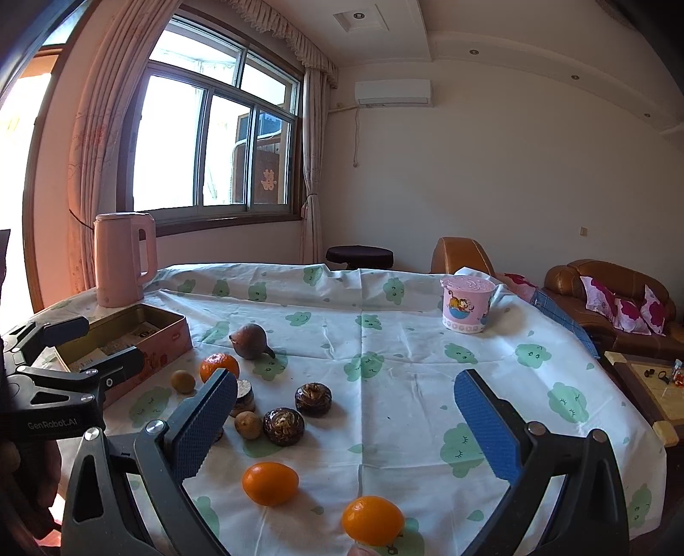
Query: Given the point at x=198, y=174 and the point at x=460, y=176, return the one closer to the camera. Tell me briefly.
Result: Should be the point at x=198, y=174.
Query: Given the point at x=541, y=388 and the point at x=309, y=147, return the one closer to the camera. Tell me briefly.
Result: Should be the point at x=541, y=388.
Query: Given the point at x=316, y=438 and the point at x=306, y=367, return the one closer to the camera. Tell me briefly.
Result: Should be the point at x=316, y=438.
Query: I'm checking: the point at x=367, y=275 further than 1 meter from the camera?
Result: No
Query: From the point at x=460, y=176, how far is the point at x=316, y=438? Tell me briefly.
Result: approx 2.579 meters
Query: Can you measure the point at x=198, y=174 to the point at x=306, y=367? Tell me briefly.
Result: They're about 1.621 meters apart.
